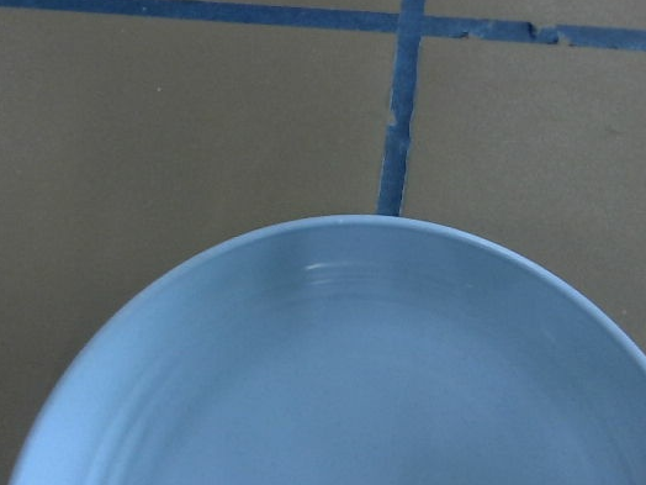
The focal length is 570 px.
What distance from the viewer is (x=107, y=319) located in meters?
0.211

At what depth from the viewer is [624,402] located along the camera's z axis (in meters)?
0.176

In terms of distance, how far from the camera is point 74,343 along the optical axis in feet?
0.686

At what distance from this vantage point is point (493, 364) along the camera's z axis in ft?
0.623

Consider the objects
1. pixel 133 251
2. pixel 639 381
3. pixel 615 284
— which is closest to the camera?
pixel 639 381

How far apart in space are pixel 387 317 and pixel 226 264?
5.8 centimetres

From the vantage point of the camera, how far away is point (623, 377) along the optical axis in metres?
0.177

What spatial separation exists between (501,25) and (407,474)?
0.177 metres

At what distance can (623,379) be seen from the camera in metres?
0.177

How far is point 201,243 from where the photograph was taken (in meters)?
0.216

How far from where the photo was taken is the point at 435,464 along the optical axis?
18.3cm

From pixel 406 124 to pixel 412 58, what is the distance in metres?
0.030

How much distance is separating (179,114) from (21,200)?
2.80 inches

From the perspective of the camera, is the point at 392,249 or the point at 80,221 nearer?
the point at 392,249

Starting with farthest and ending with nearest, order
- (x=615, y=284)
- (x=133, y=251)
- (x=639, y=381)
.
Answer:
(x=133, y=251) > (x=615, y=284) > (x=639, y=381)

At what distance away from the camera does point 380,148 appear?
0.221 metres

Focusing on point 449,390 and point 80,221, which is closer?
point 449,390

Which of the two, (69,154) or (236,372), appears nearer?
(236,372)

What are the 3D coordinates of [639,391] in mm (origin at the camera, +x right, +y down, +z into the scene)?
(98, 46, 174)

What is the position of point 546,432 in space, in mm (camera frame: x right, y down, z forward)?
(73, 62, 183)

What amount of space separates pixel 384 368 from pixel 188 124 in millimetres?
124

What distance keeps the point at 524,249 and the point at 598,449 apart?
0.070 metres

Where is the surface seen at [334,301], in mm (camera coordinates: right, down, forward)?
(4, 21, 199)
